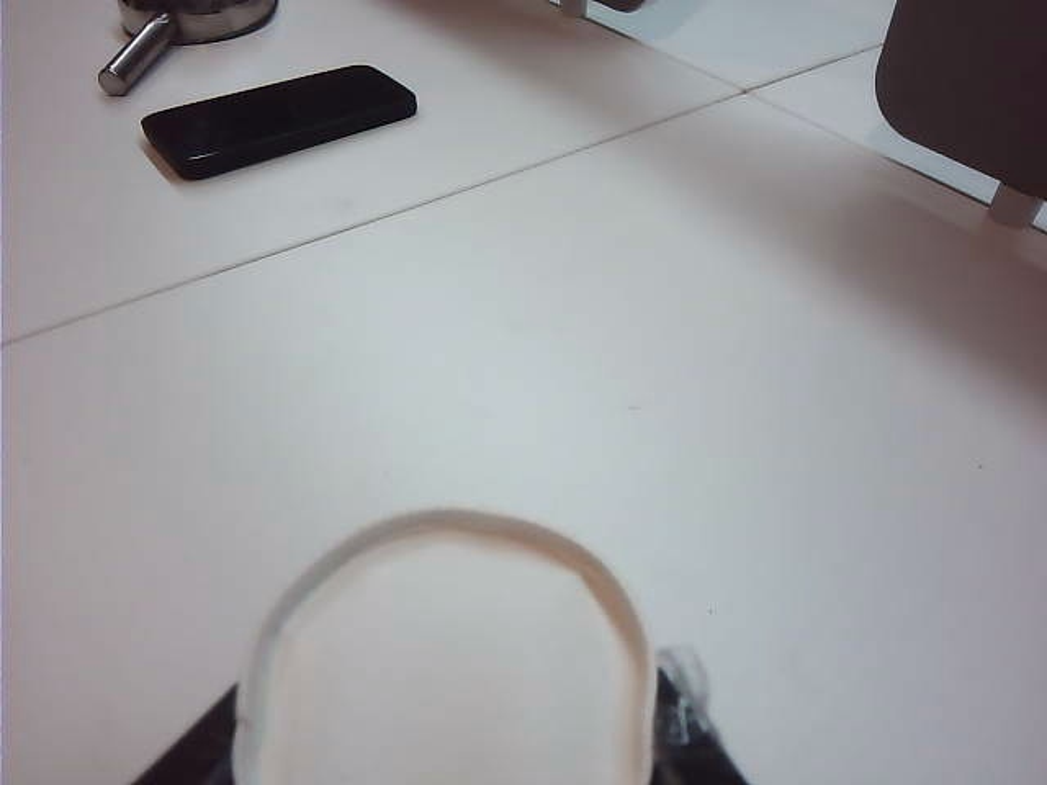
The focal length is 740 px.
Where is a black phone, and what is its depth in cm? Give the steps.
Pixel: (220, 134)
Edges: (157, 150), (408, 89)
Size in pixels = sqrt((408 - 157)^2 + (150 - 89)^2) = 258 px
Real size: about 16.6 cm
Distance from the camera = focal length * real size / size in pixels = 740 * 16.6 / 258 = 47.6 cm
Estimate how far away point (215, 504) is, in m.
0.277
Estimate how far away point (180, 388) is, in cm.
32.0
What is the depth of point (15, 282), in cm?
37.3
